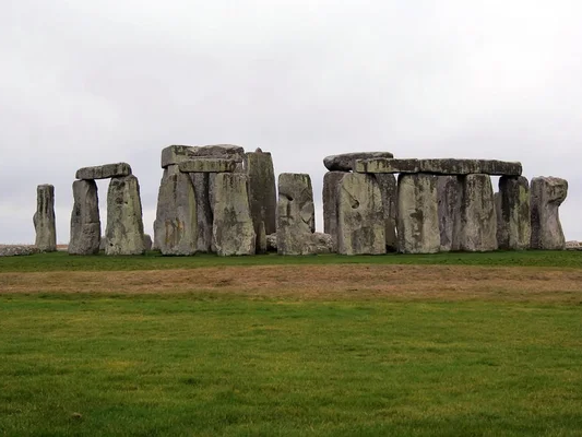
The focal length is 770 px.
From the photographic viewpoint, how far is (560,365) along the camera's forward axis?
8.38 metres

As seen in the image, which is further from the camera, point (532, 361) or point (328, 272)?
point (328, 272)

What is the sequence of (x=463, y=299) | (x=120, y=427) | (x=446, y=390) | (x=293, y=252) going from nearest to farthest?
(x=120, y=427)
(x=446, y=390)
(x=463, y=299)
(x=293, y=252)

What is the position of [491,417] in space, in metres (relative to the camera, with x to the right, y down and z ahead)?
(1.63, 1.62, 6.25)

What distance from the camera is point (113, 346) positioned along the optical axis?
31.8ft

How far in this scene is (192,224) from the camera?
25.4 m

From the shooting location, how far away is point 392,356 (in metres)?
8.94

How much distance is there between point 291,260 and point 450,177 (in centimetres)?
861

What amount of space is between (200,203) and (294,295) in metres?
13.0

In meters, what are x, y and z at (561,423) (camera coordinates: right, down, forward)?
(2.13, 1.61, 6.08)

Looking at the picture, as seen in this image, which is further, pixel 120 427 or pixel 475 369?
pixel 475 369

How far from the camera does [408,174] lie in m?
25.5

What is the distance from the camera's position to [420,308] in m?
13.7

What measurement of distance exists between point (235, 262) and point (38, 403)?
14952 millimetres

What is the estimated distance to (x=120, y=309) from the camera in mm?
13852

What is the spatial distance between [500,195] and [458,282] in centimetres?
1133

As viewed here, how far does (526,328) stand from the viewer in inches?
442

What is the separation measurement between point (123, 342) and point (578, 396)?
18.7ft

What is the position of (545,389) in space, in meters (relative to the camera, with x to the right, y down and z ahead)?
(2.38, 1.60, 7.21)

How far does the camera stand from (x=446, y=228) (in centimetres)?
2811

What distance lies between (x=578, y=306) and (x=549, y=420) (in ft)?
28.1

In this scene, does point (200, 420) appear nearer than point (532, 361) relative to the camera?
Yes

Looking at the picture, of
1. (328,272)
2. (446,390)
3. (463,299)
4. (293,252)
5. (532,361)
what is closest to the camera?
(446,390)
